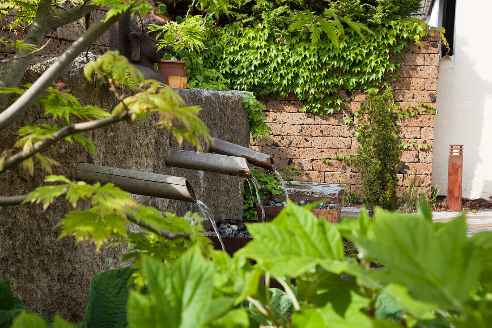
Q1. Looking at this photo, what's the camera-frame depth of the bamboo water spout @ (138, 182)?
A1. 2.19 meters

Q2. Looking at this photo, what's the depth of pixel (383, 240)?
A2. 1.39 meters

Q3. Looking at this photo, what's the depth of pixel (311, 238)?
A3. 1.45 meters

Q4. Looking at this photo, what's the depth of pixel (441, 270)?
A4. 1.37 meters

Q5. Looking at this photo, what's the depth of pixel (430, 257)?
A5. 1.38 meters

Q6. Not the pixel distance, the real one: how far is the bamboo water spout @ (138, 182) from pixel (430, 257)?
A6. 1.28 meters

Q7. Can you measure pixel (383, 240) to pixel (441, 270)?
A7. 0.18 meters

